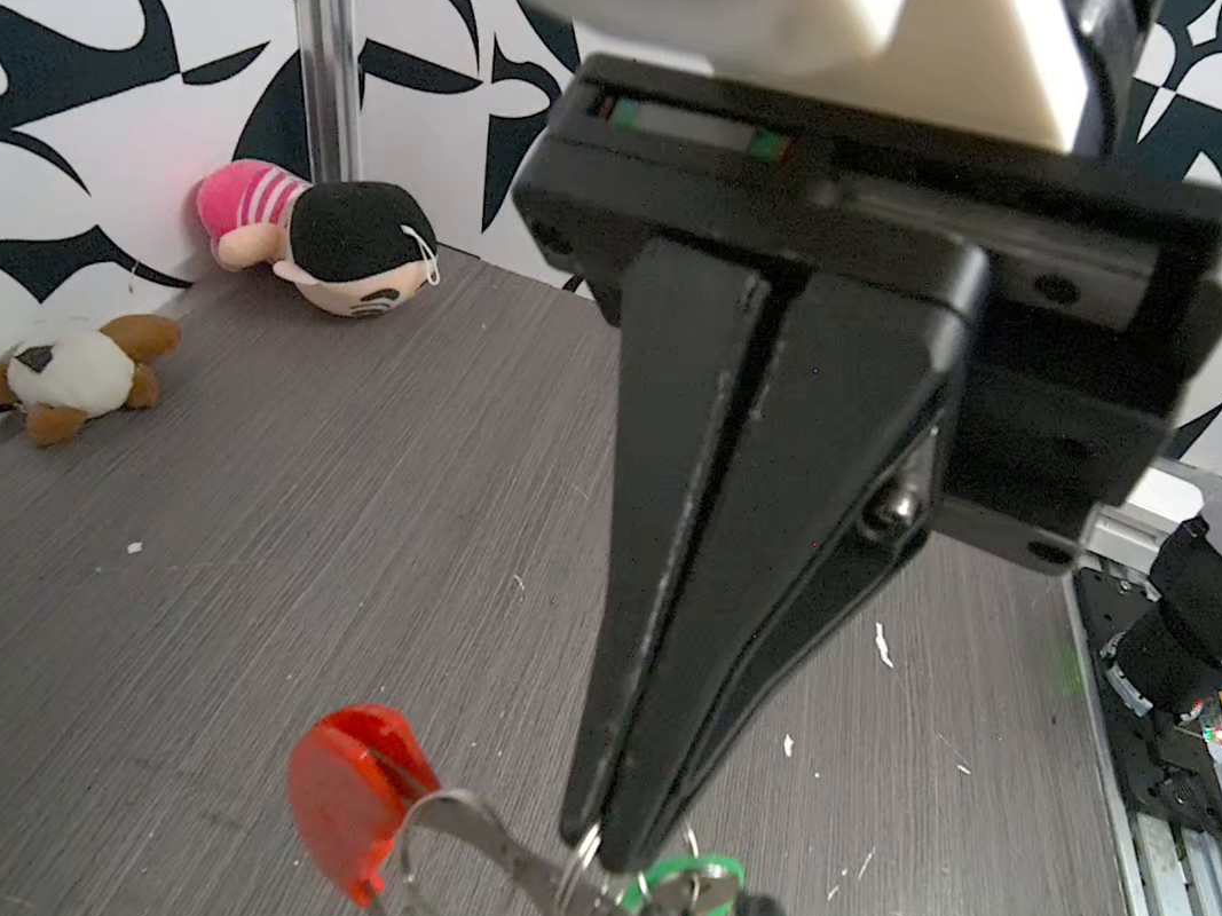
(1) If this photo were rotated 180 degrees, which would then sit nearer the bottom edge, the pink-and-black plush doll or the brown-and-white plush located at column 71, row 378?
Solution: The pink-and-black plush doll.
(2) To move the pink-and-black plush doll to the centre of the picture, should it be slid left or right?
Solution: Right.
(3) Measured horizontally, which is nearer the right border of the photo: the pink-and-black plush doll or the brown-and-white plush?
Solution: The pink-and-black plush doll.
